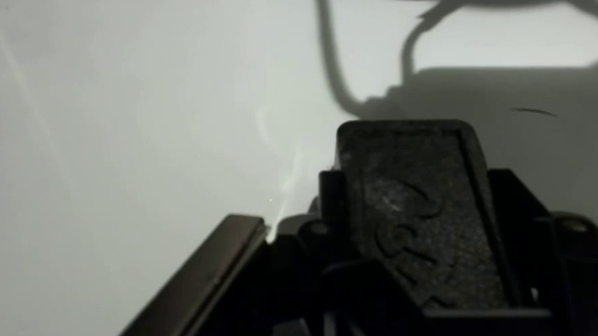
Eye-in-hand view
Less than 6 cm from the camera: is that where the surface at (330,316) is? No.
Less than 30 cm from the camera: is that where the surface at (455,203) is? Yes.
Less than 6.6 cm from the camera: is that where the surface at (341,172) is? No.
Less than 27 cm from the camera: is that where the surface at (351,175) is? Yes.
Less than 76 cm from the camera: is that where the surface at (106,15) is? Yes.
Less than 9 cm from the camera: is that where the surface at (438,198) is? No.
